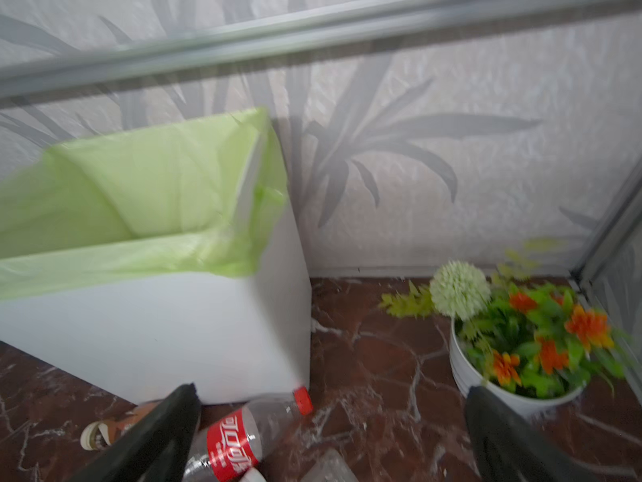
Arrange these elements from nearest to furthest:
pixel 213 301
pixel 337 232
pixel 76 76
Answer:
pixel 213 301 < pixel 76 76 < pixel 337 232

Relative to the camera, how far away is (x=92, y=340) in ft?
0.886

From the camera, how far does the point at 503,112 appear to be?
34.7 cm

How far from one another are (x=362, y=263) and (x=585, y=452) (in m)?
0.381

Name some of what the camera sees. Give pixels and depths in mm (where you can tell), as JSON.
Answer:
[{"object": "pot", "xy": [494, 386]}, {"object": "red-labelled bottle", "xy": [236, 442], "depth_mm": 321}]

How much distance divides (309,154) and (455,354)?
329 mm

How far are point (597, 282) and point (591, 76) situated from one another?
0.335 metres

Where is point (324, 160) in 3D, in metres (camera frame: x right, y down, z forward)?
(0.005, -0.120, 0.431)

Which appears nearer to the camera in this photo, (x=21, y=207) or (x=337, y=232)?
(x=21, y=207)

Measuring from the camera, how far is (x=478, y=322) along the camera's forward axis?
0.296 metres

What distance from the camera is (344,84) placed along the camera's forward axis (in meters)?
0.355

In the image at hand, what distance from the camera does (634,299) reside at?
401mm

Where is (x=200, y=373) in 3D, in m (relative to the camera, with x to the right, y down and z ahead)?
(-0.143, 0.148, 0.326)

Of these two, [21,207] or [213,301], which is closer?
[213,301]

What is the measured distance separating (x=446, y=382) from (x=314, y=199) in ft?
1.101

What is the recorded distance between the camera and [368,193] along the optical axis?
0.461 m

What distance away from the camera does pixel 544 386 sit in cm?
25.0

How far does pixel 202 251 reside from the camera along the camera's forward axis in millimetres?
179
